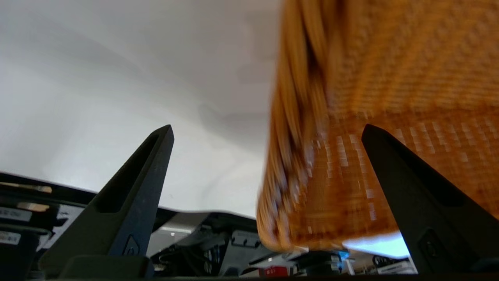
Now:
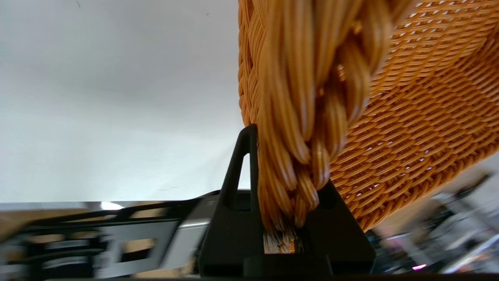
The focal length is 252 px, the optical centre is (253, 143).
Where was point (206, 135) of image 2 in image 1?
[244, 157]
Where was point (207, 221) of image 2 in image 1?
[190, 230]
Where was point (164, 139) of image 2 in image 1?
[187, 145]
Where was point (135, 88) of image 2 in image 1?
[180, 67]
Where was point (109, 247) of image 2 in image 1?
[60, 225]
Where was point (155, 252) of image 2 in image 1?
hidden
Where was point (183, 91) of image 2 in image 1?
[248, 98]
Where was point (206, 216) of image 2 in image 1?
[190, 224]
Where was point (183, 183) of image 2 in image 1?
[184, 196]
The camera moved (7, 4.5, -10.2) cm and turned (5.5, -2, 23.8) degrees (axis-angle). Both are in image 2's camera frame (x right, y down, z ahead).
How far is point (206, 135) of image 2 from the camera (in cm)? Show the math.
In image 1: (244, 157)
Lens distortion: small
Corrected for the turn = (244, 157) rotated by (-5.5, 2, -23.8) degrees = (264, 181)
Disparity in x = 264 - 206 = 58 px
Pixels from centre = 264 - 253 = 11 px
Depth = (focal length · move right - pixels from centre · move ahead) / disparity = (252 · 7 - 11 · (-10.2)) / 58 = (1764 - (-112.2)) / 58 = 1876.2 / 58 = 32.3 cm
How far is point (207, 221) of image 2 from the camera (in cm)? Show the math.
In image 1: (190, 230)
Lens distortion: small
Corrected for the turn = (190, 230) rotated by (-5.5, 2, -23.8) degrees = (243, 274)
Disparity in y = 274 - 221 = 53 px
Pixels from centre = 274 - 143 = 131 px
Depth = (focal length · move down - pixels from centre · move ahead) / disparity = (252 · 4.5 - 131 · (-10.2)) / 53 = (1134 - (-1336.2)) / 53 = 2470.2 / 53 = 46.6 cm
